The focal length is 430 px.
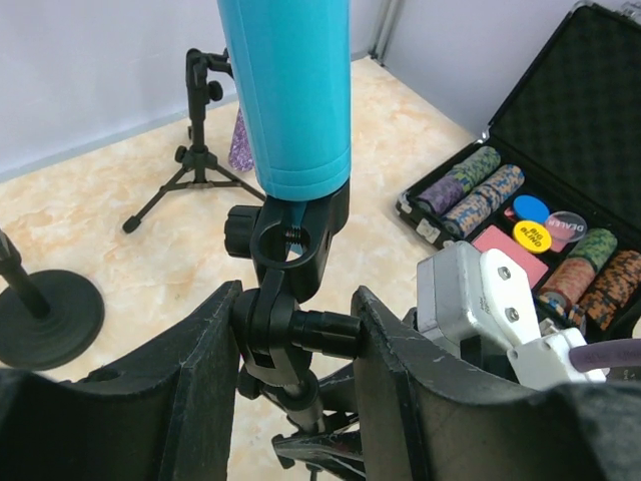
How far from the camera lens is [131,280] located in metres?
0.48

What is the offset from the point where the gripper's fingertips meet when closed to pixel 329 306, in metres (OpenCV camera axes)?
(0.018, 0.057, 0.356)

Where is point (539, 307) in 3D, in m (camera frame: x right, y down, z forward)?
(0.251, 0.077, 0.511)

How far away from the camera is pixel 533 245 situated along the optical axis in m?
0.59

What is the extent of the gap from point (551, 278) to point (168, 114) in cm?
58.6

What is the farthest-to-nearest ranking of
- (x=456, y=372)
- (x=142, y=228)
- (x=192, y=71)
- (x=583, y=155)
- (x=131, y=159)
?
(x=583, y=155) > (x=131, y=159) > (x=142, y=228) > (x=192, y=71) > (x=456, y=372)

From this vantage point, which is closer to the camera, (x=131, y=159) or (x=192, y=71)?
(x=192, y=71)

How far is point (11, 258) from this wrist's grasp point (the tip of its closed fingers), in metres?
0.30

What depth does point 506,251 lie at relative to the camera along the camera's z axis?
1.880 ft

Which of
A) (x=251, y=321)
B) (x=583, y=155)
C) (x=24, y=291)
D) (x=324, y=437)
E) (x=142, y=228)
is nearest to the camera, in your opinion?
(x=251, y=321)

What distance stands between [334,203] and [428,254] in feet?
1.52

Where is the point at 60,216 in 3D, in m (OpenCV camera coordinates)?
(-0.318, -0.029, 0.507)

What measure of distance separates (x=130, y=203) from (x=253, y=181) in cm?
16.5

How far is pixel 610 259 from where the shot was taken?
0.59m

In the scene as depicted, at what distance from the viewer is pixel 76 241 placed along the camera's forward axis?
1.612 ft

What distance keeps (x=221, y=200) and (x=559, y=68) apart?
49.5cm

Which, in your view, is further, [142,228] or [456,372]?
[142,228]

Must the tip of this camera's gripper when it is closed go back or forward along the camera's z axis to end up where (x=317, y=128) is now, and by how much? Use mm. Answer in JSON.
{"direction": "back", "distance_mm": 31}

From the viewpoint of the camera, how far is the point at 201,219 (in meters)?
0.54

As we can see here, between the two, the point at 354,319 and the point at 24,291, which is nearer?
the point at 354,319

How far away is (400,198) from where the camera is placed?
582mm

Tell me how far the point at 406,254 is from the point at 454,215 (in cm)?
7.7

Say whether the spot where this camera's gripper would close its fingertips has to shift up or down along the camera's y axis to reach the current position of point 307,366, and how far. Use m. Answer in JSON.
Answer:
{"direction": "down", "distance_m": 0.019}

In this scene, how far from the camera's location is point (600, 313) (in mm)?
522

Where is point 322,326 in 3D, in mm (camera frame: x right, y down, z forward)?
(0, 22, 112)

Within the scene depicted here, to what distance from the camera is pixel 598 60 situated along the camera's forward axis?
581 mm

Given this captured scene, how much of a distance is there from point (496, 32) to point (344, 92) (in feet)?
2.37
